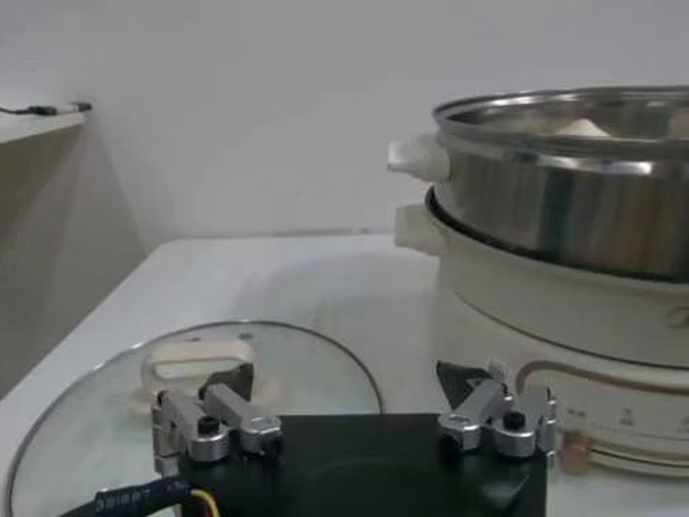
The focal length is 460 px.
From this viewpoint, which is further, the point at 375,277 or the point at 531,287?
the point at 375,277

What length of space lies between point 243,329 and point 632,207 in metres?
0.362

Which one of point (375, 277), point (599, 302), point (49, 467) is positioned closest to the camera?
point (599, 302)

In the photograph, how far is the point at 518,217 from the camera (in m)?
0.282

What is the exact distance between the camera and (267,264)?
2.099ft

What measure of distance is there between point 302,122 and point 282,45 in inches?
4.19

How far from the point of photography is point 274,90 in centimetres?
65.8

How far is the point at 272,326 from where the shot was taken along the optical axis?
19.07 inches

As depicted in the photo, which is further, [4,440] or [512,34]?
[512,34]

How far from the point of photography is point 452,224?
0.341 m

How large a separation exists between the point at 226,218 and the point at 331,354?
0.380 metres

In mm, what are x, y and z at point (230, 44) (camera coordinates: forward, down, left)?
(634, -297, 159)

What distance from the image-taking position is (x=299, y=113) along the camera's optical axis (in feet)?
2.198

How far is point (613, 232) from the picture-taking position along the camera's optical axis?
0.819ft

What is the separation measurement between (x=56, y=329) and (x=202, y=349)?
2.089 feet

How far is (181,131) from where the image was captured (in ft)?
2.240

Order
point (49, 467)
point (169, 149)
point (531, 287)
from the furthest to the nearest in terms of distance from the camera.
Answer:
point (169, 149) → point (49, 467) → point (531, 287)

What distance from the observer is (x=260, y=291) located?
1.871 ft

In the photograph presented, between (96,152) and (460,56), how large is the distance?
557 millimetres

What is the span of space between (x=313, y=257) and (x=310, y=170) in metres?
0.139

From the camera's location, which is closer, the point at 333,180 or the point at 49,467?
the point at 49,467

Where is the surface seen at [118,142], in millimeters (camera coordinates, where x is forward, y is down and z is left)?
(690, -177, 347)

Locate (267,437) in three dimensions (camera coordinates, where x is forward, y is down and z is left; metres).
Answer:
(0.149, 0.058, 0.025)
